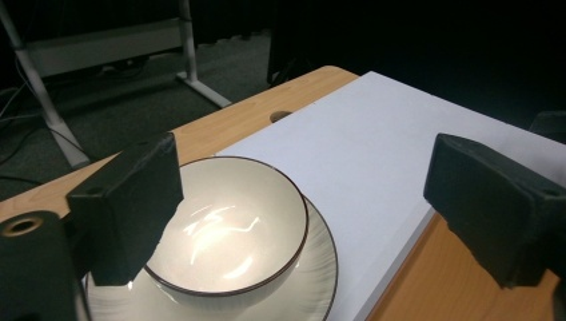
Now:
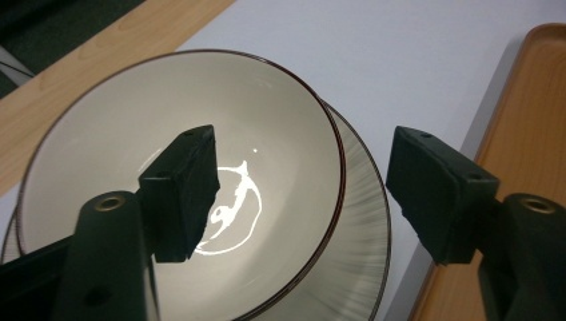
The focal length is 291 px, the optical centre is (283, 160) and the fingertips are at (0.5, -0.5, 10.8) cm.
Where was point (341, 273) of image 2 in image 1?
[300, 312]
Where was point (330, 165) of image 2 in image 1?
[300, 230]
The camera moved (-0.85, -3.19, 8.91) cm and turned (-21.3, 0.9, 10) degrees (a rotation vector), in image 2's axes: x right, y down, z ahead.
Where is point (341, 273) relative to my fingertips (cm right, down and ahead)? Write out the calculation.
In image 1: (300, 312)
Lens distortion: small
With the camera's turn undone = (300, 312) rotated by (21.3, -0.9, -10) degrees = (308, 188)
Parallax in y = 188 - 273 = -85 px
Pixels from centre = 188 - 160 = 28 px
Depth = (focal length * move down - pixels from centre * move ahead) / parallax = (291 * (-3.19) - 28 * 8.91) / (-85) = (-928.29 - 249.48) / (-85) = -1177.77 / (-85) = 13.9 cm
Right of the camera = (x - centre x) * depth / focal length = (341 - 283) * 13.9 / 291 = 2.8 cm
Down from the camera = (y - centre y) * depth / focal length = (273 - 160) * 13.9 / 291 = 5.4 cm
Offset = (right, down, depth) - fingertips = (2.8, 5.4, 13.9) - (0.5, -0.5, 10.8) = (2.3, 5.9, 3.1) cm
Between the fingers? no
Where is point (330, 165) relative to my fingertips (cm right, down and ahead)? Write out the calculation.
In image 1: (300, 230)
Lens distortion: small
With the camera's turn undone = (300, 230) rotated by (21.3, -0.9, -10) degrees = (297, 117)
Parallax in y = 117 - 165 = -48 px
Pixels from centre = 117 - 160 = -43 px
Depth = (focal length * move down - pixels from centre * move ahead) / parallax = (291 * (-3.19) - (-43) * 8.91) / (-48) = (-928.29 - (-383.13)) / (-48) = -545.16 / (-48) = 11.4 cm
Right of the camera = (x - centre x) * depth / focal length = (330 - 283) * 11.4 / 291 = 1.8 cm
Down from the camera = (y - centre y) * depth / focal length = (165 - 160) * 11.4 / 291 = 0.2 cm
Offset = (right, down, depth) - fingertips = (1.8, 0.2, 11.4) - (0.5, -0.5, 10.8) = (1.3, 0.7, 0.6) cm
Between the fingers? yes
